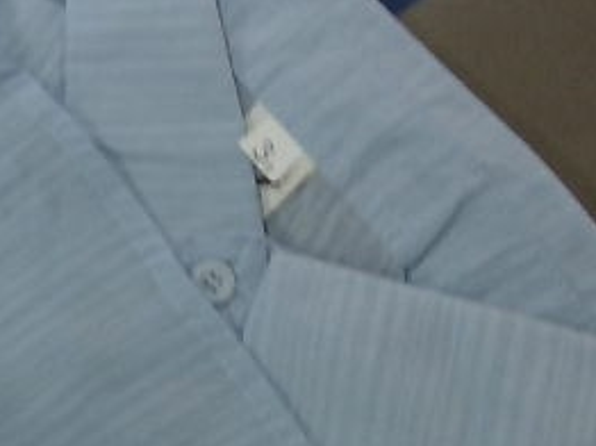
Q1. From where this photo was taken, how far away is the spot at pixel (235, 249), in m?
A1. I'd say 0.276 m.

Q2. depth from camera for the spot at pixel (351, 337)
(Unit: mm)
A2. The depth is 269 mm.

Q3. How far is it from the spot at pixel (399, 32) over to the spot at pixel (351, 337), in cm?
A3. The distance is about 7.9 cm.

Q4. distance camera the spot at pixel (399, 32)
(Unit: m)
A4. Somewhere near 0.275 m.

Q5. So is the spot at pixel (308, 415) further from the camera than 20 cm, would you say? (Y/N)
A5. Y.

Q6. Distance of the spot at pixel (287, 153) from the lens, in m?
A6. Around 0.279 m.

